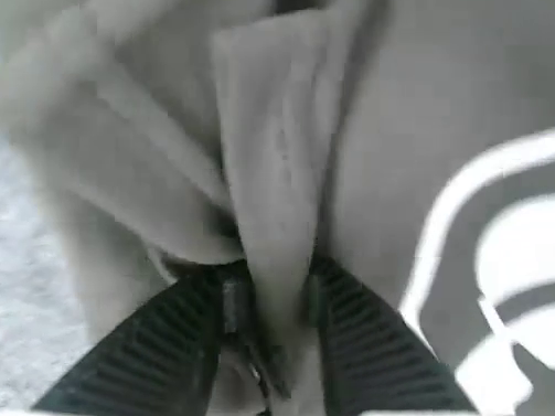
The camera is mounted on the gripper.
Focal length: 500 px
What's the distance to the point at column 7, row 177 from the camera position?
around 12.2 centimetres
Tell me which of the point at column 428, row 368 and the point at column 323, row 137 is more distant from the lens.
the point at column 323, row 137
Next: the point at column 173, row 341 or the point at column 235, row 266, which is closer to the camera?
the point at column 173, row 341
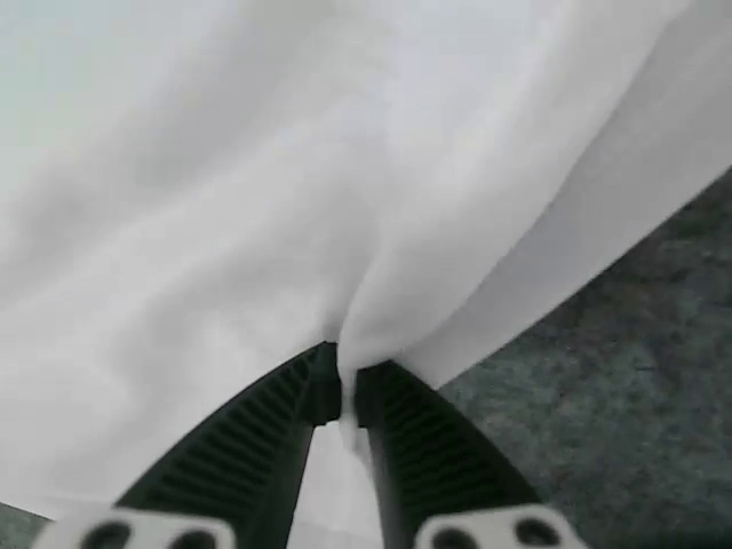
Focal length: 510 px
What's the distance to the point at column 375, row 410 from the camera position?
around 10.6 centimetres
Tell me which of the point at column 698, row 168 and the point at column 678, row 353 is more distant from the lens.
the point at column 678, row 353
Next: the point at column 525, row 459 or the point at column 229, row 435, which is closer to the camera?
the point at column 229, row 435
